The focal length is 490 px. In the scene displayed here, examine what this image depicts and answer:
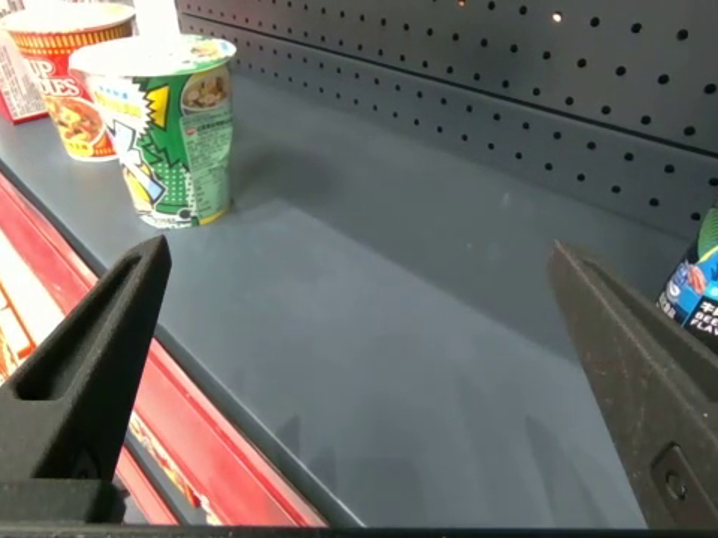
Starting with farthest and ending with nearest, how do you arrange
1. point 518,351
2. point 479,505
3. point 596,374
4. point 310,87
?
point 310,87
point 518,351
point 479,505
point 596,374

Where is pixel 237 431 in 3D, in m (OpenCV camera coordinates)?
(-0.054, 0.072, 0.212)

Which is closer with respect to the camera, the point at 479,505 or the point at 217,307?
the point at 479,505

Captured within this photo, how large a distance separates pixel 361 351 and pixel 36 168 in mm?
328

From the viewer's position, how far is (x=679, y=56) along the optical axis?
30.3 centimetres

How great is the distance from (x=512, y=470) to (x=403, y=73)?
1.154 feet

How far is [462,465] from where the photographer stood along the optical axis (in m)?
0.202

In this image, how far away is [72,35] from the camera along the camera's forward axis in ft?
1.099

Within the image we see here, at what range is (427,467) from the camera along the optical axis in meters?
0.201

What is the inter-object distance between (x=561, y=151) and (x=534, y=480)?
0.847 ft

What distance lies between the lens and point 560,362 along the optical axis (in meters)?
0.247

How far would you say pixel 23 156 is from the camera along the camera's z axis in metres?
0.403

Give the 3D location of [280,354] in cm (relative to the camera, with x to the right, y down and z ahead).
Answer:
(-4.0, 4.3, 24.4)

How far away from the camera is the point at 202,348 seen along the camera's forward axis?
0.245m

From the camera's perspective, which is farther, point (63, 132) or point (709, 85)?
point (63, 132)

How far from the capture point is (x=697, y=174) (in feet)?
1.059

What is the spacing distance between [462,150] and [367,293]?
0.680 feet

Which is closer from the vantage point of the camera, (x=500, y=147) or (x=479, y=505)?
(x=479, y=505)

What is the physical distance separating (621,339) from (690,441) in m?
0.022

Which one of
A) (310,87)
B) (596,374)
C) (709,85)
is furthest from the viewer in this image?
(310,87)

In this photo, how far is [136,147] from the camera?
28.4 centimetres

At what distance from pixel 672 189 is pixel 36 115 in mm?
552

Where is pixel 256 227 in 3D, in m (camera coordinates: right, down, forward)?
(-0.070, -0.028, 0.331)
